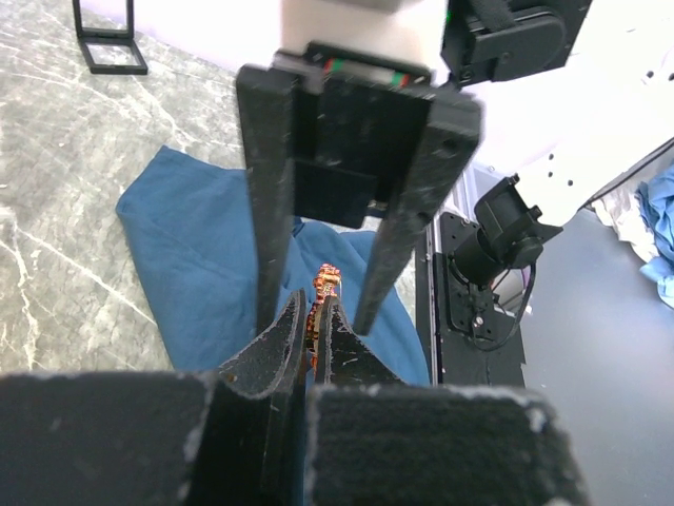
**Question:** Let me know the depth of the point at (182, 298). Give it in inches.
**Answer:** about 15.1 inches

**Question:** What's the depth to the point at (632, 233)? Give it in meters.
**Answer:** about 0.776 meters

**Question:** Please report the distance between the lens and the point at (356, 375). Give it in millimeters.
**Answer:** about 79 millimeters

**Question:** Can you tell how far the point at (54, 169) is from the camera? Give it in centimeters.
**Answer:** about 41.8 centimeters

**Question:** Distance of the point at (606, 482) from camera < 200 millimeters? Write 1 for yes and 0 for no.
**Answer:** 0

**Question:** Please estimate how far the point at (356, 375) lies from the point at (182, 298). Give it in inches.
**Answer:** about 13.3 inches

